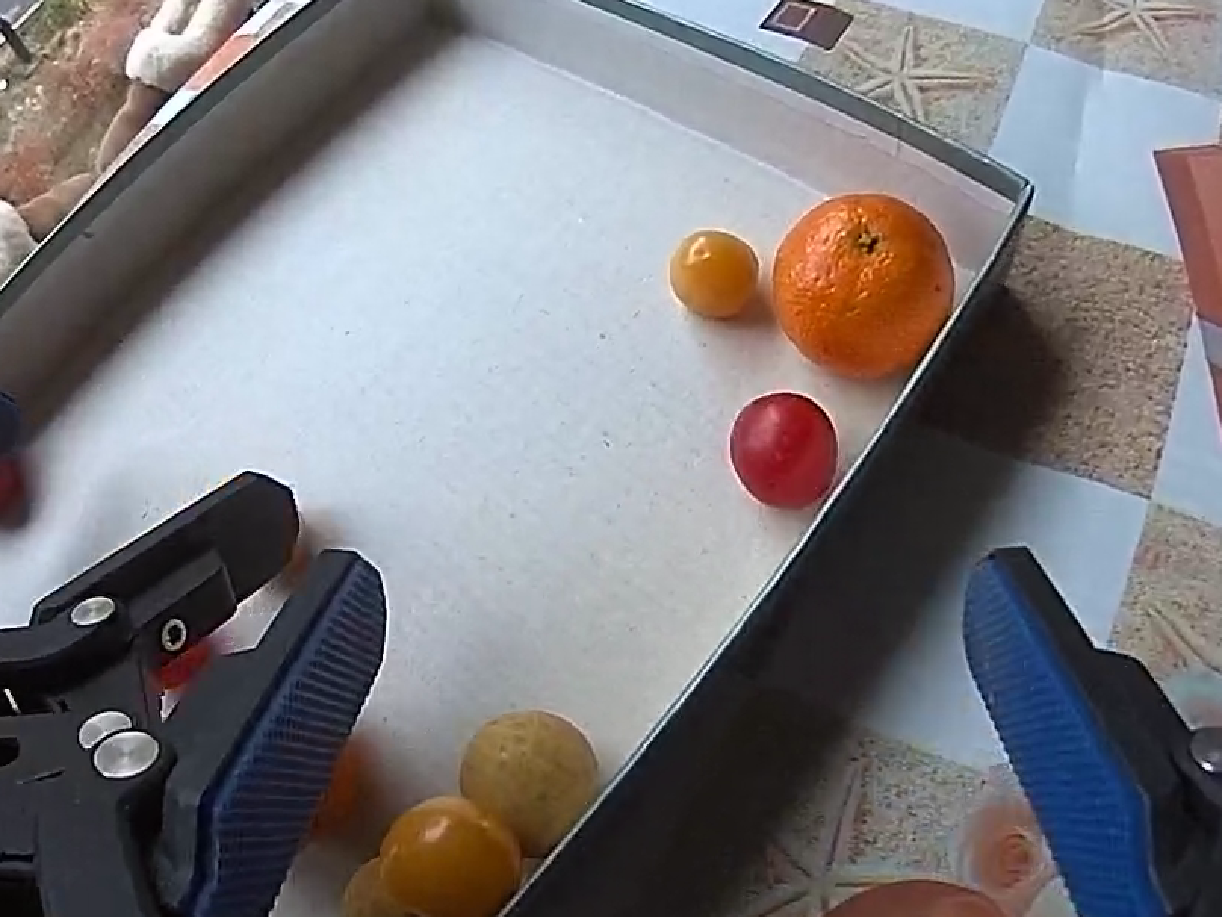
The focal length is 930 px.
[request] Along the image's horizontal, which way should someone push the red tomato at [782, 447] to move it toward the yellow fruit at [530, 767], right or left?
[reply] left
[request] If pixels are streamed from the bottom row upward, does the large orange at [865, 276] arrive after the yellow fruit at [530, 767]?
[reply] yes
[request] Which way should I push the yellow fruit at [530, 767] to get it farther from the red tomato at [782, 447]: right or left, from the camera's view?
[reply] left
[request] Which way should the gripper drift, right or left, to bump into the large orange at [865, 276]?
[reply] right
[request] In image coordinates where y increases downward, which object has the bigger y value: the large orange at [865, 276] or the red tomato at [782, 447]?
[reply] the red tomato
